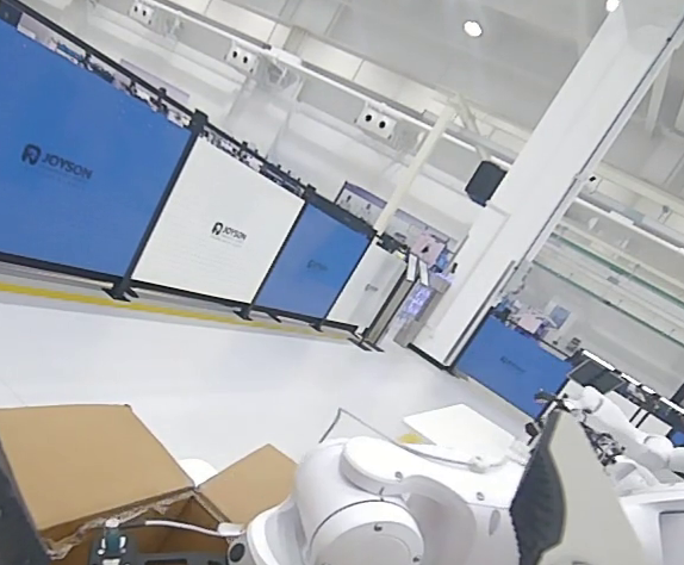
**please estimate depth for the spot at [162, 0]
A) 1.90 m
B) 3.99 m
C) 8.35 m**
C)

**Which is nearer to the camera, would you say: the spot at [128, 94] or the spot at [292, 348]?
A) the spot at [292, 348]
B) the spot at [128, 94]**
B)

**So how far away from us is the spot at [223, 173] in this picture?
A) 1.00 m
B) 1.92 m
C) 7.03 m
D) 3.67 m**
D)

**camera to the spot at [16, 440] distance pls
A) 0.19 m
B) 0.09 m
C) 0.42 m**
C)

